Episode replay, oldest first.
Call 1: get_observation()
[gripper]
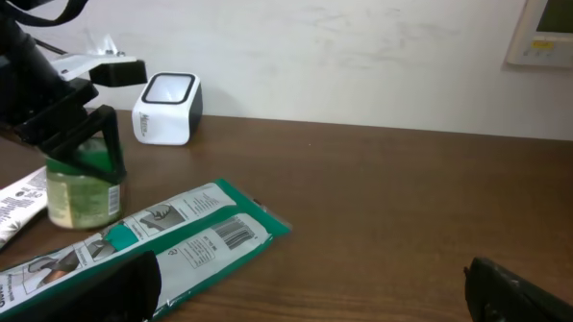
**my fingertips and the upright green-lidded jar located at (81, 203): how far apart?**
29.3 centimetres.

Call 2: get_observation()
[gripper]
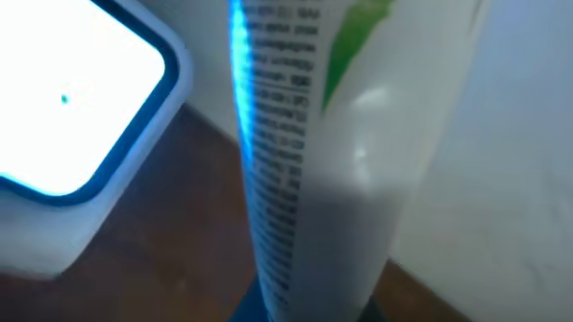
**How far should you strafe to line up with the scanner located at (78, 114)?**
9.7 centimetres left.

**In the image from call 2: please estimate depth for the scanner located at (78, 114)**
13.2 centimetres.

